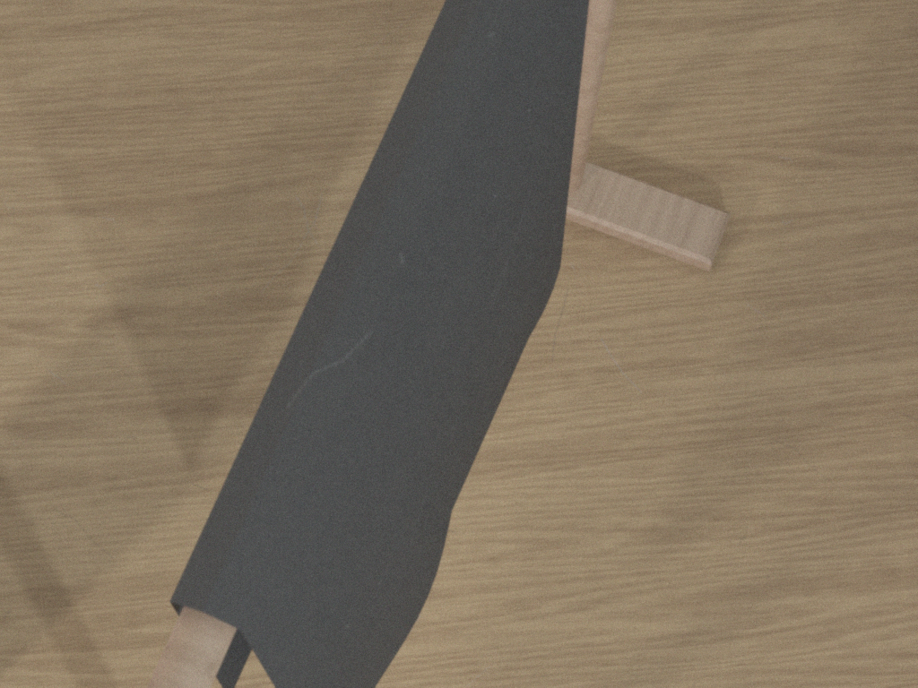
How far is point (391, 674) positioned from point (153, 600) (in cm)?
11.4

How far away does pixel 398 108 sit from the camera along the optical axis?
42.2 cm

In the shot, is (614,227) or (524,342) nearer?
(524,342)

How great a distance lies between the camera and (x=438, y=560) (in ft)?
2.31

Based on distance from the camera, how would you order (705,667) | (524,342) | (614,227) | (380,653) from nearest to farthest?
(380,653)
(524,342)
(705,667)
(614,227)

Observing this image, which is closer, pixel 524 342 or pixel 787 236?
pixel 524 342

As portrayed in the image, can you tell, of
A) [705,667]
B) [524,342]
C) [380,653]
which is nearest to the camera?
[380,653]

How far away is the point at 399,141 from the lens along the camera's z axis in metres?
0.42

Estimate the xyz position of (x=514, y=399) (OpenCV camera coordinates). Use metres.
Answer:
(0.026, 0.027, 0.830)

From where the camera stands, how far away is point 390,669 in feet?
2.58

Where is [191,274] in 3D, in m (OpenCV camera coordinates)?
(-0.131, -0.034, 0.849)

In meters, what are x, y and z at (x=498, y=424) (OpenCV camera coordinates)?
(0.019, 0.038, 0.826)

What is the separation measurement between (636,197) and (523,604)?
0.683 ft

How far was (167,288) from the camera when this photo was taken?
33.32 inches

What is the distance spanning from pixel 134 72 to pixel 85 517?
9.20 inches

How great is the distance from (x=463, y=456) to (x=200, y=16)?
334 mm

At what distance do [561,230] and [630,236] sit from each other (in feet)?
0.50

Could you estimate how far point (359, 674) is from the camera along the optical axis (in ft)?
2.07

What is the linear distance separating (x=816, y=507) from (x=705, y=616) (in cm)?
7.5

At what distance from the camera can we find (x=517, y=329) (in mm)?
687

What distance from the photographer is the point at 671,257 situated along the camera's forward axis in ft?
2.80

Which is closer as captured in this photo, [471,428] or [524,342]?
[471,428]

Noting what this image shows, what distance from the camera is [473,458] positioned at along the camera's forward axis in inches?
28.33
